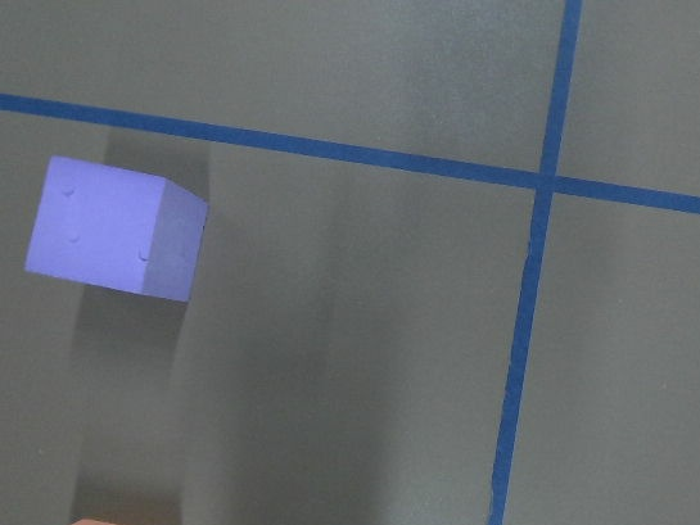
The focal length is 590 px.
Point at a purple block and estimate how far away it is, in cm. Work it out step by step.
Location: (116, 227)
Opposite edges: (105, 287), (130, 171)
Apparent size = sqrt((130 - 105)**2 + (287 - 171)**2) = 119 px
Real size ~ 6.0 cm
Depth = focal length * real size / apparent size = 590 * 6.0 / 119 = 29.7 cm
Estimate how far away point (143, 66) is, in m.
0.364
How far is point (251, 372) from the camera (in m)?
0.353
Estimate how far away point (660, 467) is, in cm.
34.7
